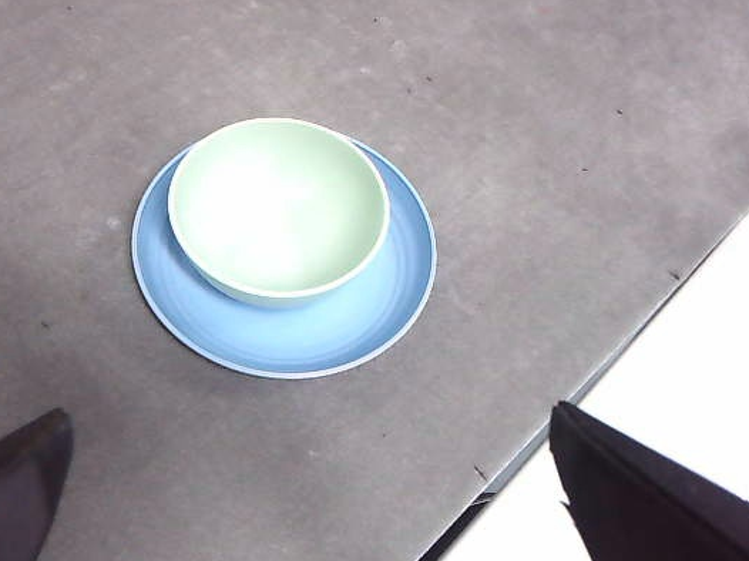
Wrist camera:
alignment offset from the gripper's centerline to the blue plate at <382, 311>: Right 43 millimetres, then down 102 millimetres
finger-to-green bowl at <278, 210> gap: 340 millimetres
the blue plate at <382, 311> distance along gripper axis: 279 millimetres
